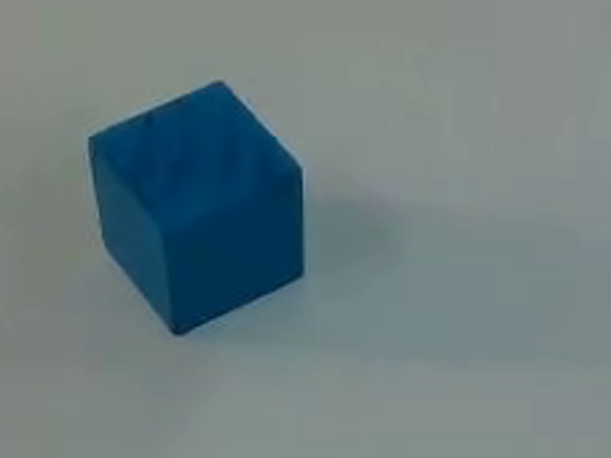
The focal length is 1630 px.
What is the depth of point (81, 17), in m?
0.611
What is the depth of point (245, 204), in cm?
48.0
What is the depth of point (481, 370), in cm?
49.2
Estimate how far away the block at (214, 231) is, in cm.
50.0
